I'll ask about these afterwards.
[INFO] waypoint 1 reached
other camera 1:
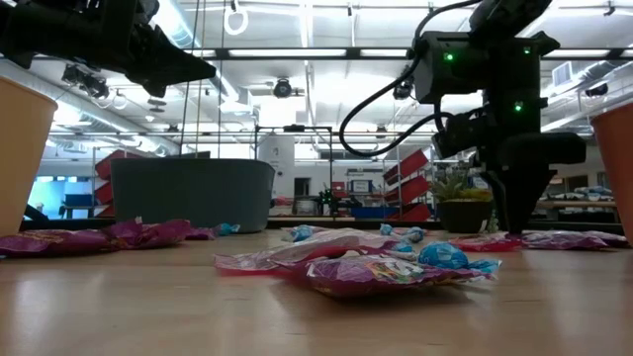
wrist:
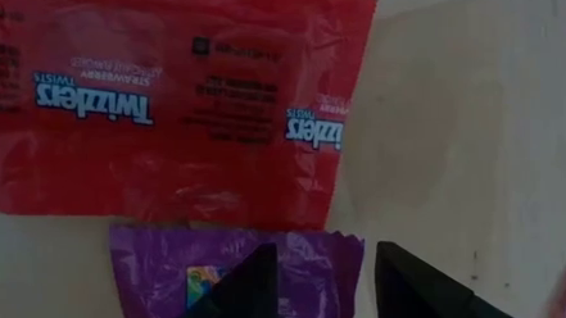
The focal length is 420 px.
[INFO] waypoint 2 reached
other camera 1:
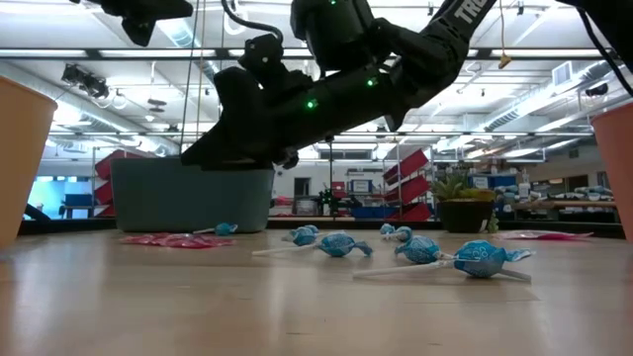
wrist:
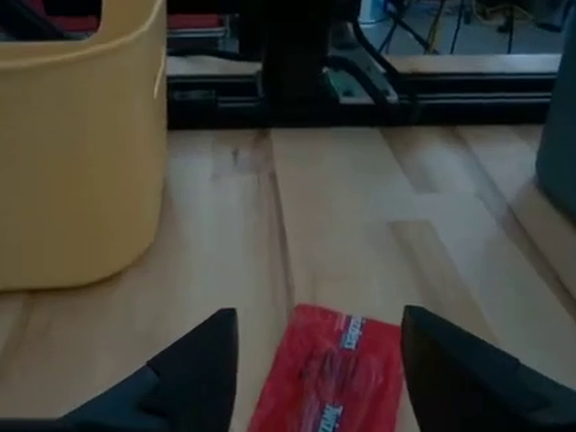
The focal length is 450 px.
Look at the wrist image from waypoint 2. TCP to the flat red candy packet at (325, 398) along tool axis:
2.2 inches.
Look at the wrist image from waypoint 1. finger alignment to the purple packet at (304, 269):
0.1 inches to the left and 0.2 inches down.
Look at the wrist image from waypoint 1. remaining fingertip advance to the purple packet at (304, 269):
0.2 inches.
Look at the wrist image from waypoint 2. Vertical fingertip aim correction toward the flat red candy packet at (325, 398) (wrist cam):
Down.
